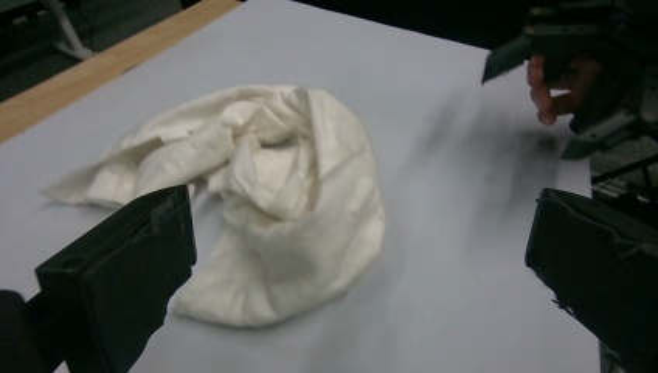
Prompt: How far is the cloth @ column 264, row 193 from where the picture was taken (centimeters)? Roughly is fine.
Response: 22 cm

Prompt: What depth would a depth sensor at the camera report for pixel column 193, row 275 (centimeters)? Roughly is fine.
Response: 23 cm

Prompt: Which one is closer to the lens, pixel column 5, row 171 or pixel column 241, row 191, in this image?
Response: pixel column 241, row 191

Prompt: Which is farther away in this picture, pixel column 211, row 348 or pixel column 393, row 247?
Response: pixel column 393, row 247

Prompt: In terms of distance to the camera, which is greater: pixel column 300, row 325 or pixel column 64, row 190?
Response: pixel column 64, row 190

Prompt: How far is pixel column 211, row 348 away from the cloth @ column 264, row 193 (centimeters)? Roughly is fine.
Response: 10 cm

